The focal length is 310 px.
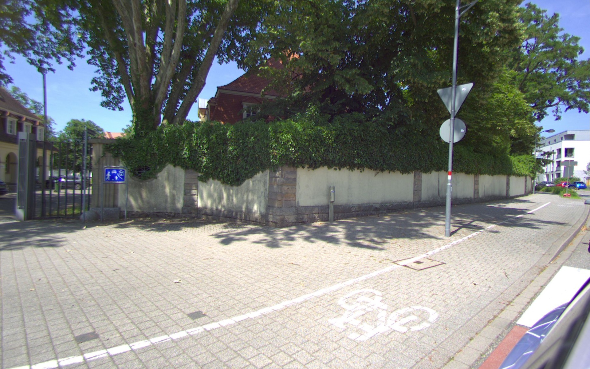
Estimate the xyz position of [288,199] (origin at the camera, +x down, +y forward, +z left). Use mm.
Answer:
(510, 8975, 80)

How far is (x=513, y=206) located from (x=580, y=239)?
7001 millimetres

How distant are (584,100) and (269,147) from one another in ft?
102

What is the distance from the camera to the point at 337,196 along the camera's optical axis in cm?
1007

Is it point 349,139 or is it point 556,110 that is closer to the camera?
point 349,139

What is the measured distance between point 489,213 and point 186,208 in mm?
11255

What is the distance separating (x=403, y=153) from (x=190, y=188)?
8.01 m

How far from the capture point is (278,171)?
882cm

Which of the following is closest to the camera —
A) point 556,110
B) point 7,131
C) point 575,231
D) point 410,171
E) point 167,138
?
point 575,231

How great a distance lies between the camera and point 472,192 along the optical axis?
1571 cm

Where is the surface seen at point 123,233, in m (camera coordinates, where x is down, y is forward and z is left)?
(1.33, 8.08, 4.43)

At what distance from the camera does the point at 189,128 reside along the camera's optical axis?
438 inches

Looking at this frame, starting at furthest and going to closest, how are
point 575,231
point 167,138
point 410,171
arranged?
1. point 410,171
2. point 167,138
3. point 575,231

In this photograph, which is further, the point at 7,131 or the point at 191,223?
the point at 7,131

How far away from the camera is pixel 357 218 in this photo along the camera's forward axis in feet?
32.9

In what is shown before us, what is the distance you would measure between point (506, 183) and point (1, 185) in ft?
105

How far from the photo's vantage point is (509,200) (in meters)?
17.7

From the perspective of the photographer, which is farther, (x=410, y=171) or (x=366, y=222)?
(x=410, y=171)

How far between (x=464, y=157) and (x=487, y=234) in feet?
26.3

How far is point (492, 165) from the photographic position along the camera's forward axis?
1682 cm

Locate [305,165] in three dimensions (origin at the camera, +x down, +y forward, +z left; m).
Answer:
(-0.46, 9.33, -0.45)

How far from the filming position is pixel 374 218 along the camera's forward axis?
9867 millimetres

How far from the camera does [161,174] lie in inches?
453
